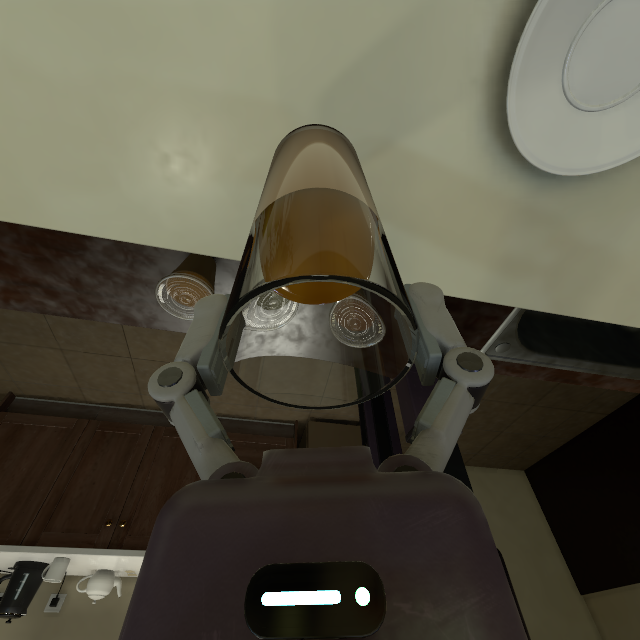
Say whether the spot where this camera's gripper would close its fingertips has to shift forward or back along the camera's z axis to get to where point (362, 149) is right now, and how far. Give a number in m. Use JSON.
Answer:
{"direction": "forward", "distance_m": 0.139}

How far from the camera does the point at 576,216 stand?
30.0 cm

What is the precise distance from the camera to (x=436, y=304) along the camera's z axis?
4.22 inches

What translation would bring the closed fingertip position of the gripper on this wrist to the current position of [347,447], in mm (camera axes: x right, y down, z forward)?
(6, 28, -55)

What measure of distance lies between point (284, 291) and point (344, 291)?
2.9cm

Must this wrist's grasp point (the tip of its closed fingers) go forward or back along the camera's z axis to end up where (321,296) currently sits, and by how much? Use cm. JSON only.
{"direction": "forward", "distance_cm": 4.3}

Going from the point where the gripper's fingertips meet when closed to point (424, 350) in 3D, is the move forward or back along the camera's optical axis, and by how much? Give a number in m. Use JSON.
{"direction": "back", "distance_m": 0.024}

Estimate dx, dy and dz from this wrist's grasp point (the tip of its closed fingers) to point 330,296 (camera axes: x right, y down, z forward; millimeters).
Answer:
(6, -8, 43)

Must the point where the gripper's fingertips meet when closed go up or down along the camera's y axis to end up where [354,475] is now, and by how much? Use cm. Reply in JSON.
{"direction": "down", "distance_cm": 3.1}

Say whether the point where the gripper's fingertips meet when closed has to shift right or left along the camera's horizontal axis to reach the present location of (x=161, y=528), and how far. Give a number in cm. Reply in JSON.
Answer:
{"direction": "left", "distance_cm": 2.5}

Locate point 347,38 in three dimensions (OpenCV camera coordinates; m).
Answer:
(0.018, -0.183, 0.214)

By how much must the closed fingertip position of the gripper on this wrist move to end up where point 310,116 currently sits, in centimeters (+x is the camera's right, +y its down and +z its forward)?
(-0.6, -14.7, 12.4)

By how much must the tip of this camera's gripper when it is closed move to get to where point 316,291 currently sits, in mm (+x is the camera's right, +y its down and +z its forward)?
(-1, -11, 41)

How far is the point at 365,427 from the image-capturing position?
1203 mm

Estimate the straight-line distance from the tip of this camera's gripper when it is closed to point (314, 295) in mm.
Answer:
43

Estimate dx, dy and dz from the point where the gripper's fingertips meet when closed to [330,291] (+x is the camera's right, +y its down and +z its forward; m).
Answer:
(0.006, -0.011, 0.041)

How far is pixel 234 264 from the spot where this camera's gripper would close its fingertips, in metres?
0.55

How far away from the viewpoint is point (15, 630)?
1835 millimetres
